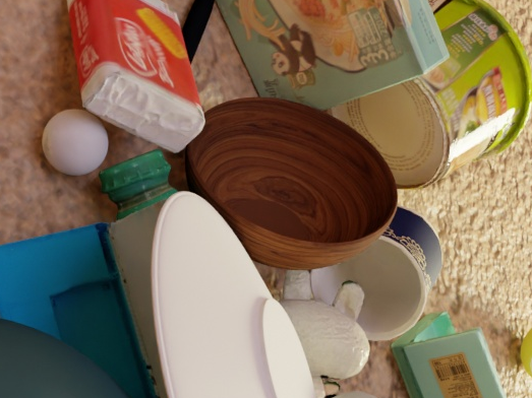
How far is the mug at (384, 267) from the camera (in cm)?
71.6
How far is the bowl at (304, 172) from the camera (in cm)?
64.7
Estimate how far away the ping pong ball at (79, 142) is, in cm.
57.1
